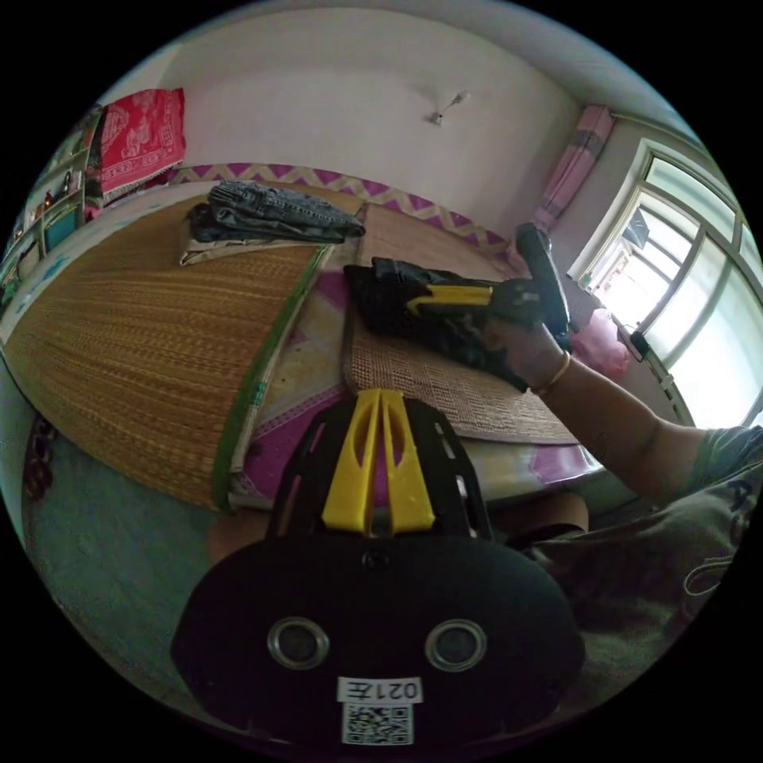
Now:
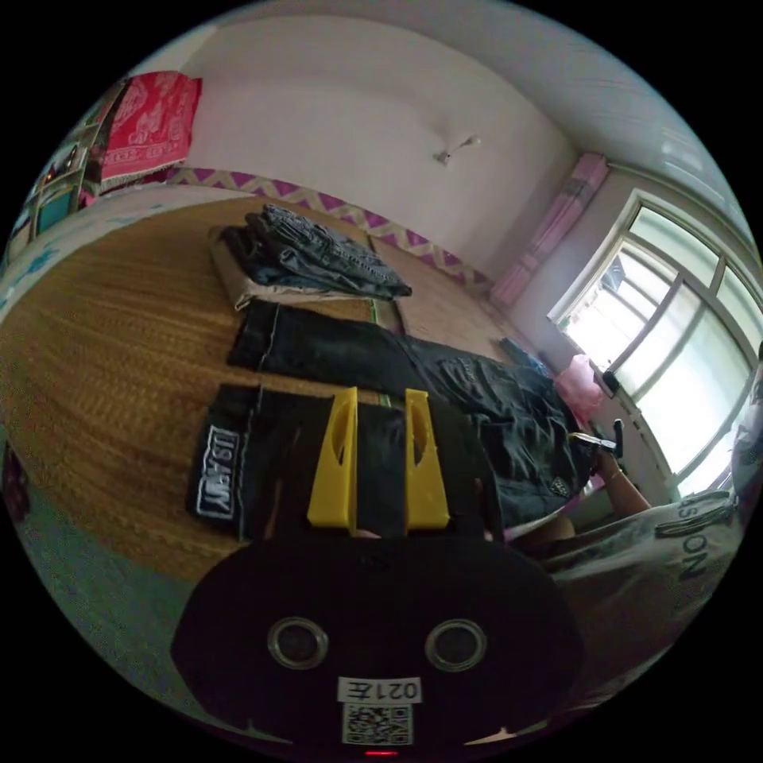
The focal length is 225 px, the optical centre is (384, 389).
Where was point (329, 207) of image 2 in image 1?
[326, 182]
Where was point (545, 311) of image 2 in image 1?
[565, 269]
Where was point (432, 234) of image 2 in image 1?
[436, 197]
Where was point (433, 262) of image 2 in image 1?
[441, 225]
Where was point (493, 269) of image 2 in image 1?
[507, 228]
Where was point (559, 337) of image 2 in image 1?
[580, 294]
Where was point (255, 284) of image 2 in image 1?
[197, 242]
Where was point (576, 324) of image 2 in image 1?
[599, 282]
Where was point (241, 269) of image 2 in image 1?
[191, 234]
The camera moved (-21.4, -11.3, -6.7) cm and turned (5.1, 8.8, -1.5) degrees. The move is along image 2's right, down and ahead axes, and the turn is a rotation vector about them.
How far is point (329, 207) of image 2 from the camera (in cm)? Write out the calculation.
Match in image 1: (326, 182)
Lens distortion: too large to triangulate
Depth by eye: about 163.2 cm
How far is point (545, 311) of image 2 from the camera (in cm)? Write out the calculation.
Match in image 1: (565, 269)
Lens distortion: too large to triangulate
Depth by eye: about 182.1 cm
